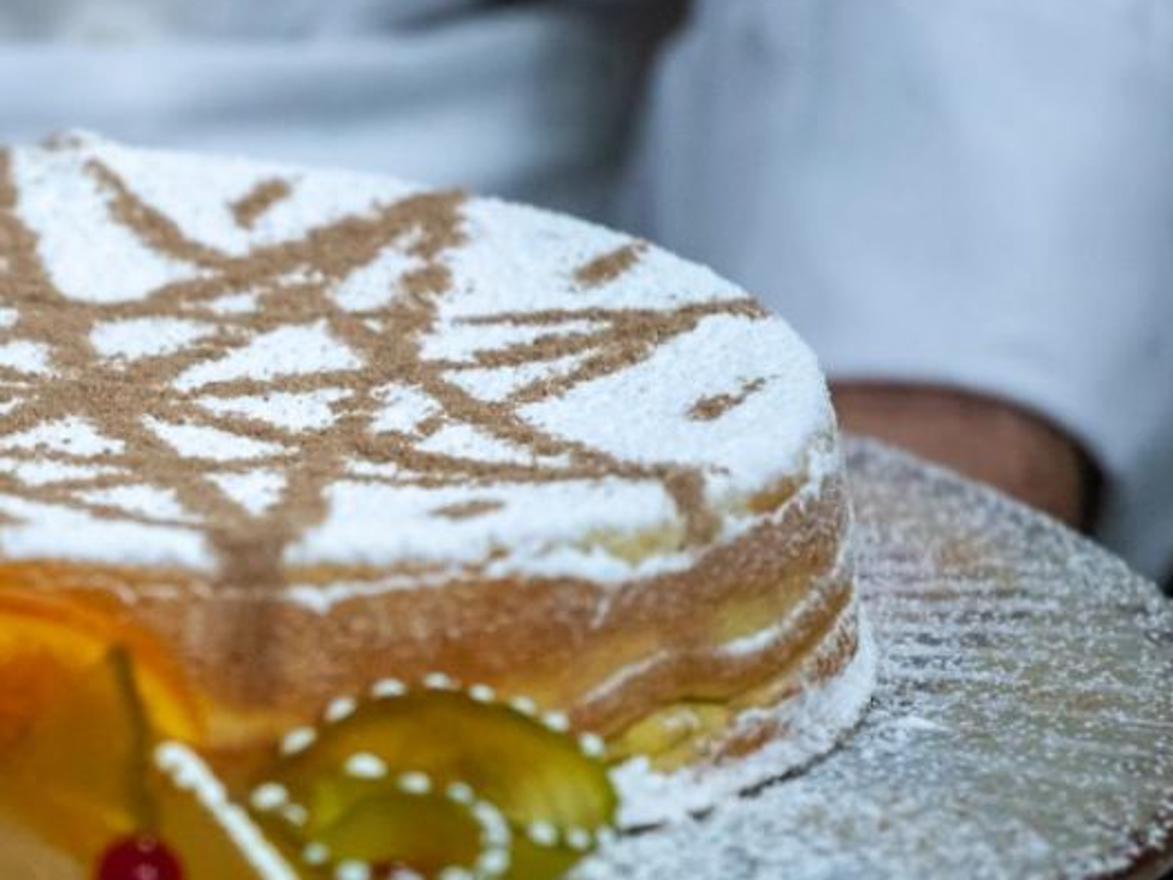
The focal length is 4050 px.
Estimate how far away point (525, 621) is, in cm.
61.6
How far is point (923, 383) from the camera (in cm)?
92.5
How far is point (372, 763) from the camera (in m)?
0.574
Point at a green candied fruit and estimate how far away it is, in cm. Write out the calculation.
Location: (432, 814)
Endpoints: (269, 832), (614, 796)
Size in the image = √((614 − 269)² + (832 − 796)²) = 347 px
Actual size ≈ 4.9 cm
Distance from the camera = focal length × actual size / size in the image = 4050 × 4.9 / 347 = 57.2 cm
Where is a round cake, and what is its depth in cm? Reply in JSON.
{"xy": [132, 443], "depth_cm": 65.3}
